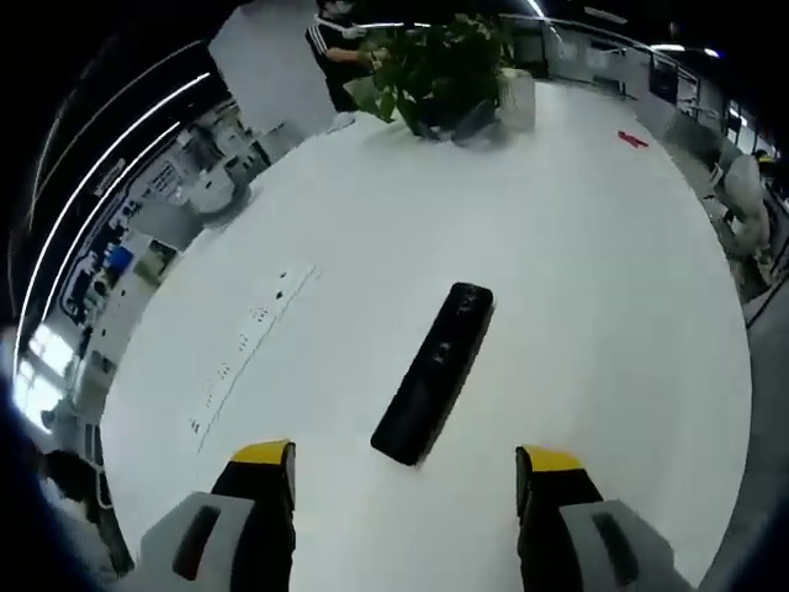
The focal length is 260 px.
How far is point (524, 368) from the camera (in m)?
0.187
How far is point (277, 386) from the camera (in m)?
0.231
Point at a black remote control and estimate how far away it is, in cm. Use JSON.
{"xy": [412, 422], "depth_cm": 17.5}
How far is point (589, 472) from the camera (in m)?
0.128
